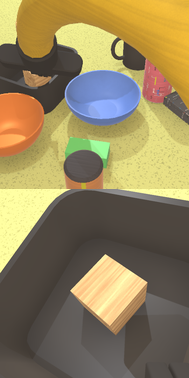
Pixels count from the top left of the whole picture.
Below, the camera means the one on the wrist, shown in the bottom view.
Q: The bin at (66,334) is it farther from camera than the cube at (111,293)? Return JSON.
A: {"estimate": true}
Q: I want to know how far point (64,201) is from the camera. (Unit: inches) Return JSON.
A: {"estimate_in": 6.8}
Q: How far is point (96,196) from the cube at (111,293)? (Unit: inches) Return JSON.
A: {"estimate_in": 3.7}
Q: Which one is less deep in the scene, point (0,198) or point (107,206)? Return JSON.
A: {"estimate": "point (107,206)"}
Q: Roughly how far is point (64,201) from the bin at (66,334) in the actual scene? (Unit: inches) Return JSON.
A: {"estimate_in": 5.2}
Q: How far away from the viewer does point (132,264) sit? (Unit: inches) Return JSON.
A: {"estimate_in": 8.1}
